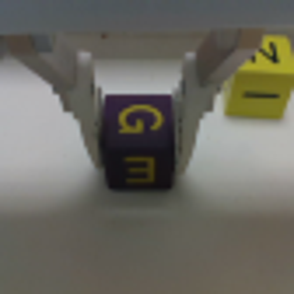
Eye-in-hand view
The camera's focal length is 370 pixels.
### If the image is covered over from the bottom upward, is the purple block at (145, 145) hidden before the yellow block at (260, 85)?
Yes.

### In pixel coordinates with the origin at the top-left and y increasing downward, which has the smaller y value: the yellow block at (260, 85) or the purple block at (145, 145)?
The yellow block.

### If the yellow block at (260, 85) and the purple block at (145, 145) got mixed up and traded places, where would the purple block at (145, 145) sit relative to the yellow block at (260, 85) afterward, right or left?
Right.

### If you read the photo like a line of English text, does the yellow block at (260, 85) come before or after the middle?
After.

